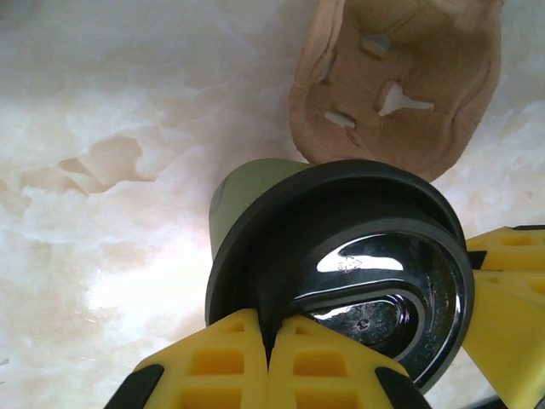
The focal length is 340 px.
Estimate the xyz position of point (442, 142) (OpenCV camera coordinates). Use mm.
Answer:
(91, -33, 172)

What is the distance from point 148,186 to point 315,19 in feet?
0.374

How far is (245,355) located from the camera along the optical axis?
6.9 cm

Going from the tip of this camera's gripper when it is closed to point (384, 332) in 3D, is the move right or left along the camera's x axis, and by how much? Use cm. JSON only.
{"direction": "right", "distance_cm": 3.4}

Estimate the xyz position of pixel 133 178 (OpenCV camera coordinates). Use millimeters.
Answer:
(-70, -15, 175)

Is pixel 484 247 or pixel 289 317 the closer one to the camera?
pixel 289 317

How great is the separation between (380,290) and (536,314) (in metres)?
0.039

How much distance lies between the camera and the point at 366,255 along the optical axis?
0.285 feet

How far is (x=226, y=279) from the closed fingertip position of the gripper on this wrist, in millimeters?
19

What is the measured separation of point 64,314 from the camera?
188 mm

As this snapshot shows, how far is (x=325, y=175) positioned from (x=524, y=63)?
21.3 centimetres

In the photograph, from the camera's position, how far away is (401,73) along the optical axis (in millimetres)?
193

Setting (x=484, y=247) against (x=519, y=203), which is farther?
(x=519, y=203)

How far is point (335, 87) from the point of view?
0.607 feet

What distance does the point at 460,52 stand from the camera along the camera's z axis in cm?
16.4

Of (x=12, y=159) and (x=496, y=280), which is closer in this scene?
(x=496, y=280)

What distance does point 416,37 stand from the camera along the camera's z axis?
0.176 meters

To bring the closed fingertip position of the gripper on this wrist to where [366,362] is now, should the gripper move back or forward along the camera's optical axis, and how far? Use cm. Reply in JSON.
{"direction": "back", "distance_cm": 2.8}

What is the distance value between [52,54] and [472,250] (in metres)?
0.195

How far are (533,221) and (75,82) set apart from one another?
1.059 ft

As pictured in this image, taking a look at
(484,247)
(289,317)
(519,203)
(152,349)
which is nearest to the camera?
(289,317)

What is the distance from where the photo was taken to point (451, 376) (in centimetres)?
29.1

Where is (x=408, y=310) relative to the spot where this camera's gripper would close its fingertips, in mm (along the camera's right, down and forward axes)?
(40, -4, 3)

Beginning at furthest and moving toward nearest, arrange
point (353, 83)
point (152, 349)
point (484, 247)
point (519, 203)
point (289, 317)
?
point (519, 203)
point (152, 349)
point (353, 83)
point (484, 247)
point (289, 317)

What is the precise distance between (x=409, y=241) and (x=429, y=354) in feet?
0.138

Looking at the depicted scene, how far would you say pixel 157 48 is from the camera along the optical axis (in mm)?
160

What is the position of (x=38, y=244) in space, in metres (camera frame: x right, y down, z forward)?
(-0.119, 0.019, 0.173)
